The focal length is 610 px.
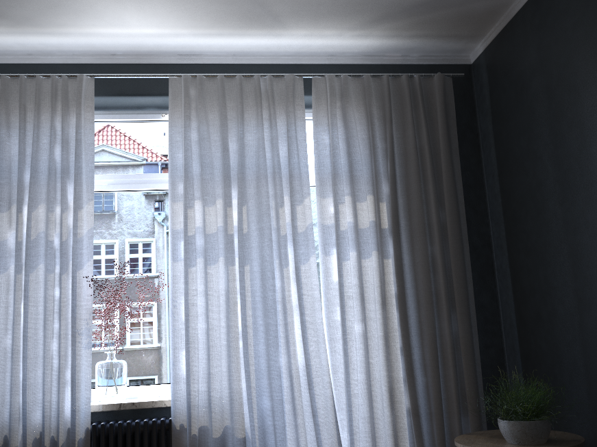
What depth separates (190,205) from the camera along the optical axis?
11.7 feet

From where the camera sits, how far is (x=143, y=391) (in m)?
3.73

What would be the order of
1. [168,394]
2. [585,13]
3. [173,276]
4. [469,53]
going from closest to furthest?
[585,13], [173,276], [168,394], [469,53]

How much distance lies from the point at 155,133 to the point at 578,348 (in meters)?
2.86

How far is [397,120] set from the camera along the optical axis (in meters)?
3.88

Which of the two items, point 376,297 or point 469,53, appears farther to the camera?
point 469,53

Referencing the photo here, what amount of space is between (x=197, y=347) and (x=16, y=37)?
213cm

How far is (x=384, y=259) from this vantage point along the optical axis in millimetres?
3650

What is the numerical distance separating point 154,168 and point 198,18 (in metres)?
1.04

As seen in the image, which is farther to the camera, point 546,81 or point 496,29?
point 496,29

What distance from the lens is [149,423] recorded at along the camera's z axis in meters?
3.42

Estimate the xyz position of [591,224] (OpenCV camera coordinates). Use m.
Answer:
(1.40, 0.01, 2.91)

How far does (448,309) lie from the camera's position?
11.9ft

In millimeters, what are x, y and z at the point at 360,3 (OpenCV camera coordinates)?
(357, -1258, 3465)

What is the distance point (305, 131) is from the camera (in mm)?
3808

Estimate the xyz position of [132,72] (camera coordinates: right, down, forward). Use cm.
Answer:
(-107, -97, 392)

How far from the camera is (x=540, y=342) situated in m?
3.42

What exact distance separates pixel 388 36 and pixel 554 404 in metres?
2.37

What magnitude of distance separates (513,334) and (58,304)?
2.70 m

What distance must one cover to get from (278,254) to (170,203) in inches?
28.0

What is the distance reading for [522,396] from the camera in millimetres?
2790

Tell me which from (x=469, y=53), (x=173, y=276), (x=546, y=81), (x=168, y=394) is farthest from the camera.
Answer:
(x=469, y=53)

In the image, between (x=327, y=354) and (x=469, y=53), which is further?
(x=469, y=53)
